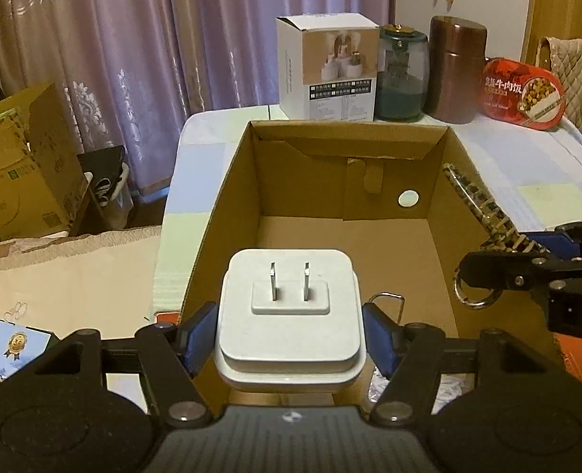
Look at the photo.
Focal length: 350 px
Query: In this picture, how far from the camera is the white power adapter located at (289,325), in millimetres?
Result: 125
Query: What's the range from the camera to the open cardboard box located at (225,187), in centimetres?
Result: 27
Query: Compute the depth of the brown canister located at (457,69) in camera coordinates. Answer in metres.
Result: 0.53
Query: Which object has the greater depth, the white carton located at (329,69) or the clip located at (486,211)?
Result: white carton
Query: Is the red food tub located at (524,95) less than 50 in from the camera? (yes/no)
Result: Yes.
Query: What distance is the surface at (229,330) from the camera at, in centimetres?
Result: 12
